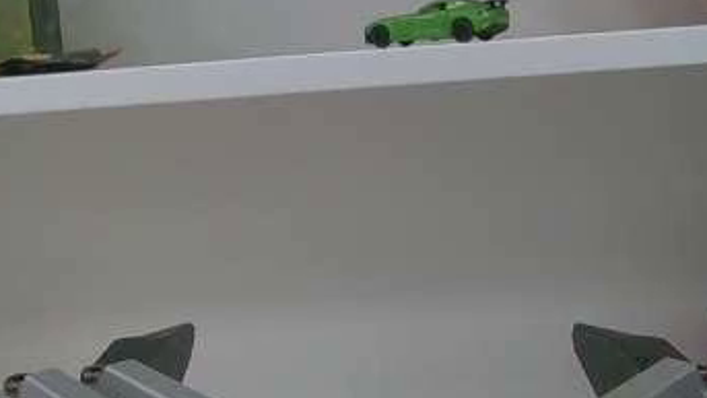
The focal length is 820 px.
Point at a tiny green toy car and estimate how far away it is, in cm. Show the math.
Position in the image: (460, 19)
Edge pixels: (366, 27), (510, 16)
Apparent span = sqrt((510 - 366)^2 + (27 - 16)^2) = 144 px
Real span ≈ 8.0 cm
Depth = focal length * real span / apparent span = 820 * 8.0 / 144 = 45.6 cm
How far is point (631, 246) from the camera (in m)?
0.65
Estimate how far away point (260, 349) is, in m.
0.66
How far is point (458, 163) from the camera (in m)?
0.64
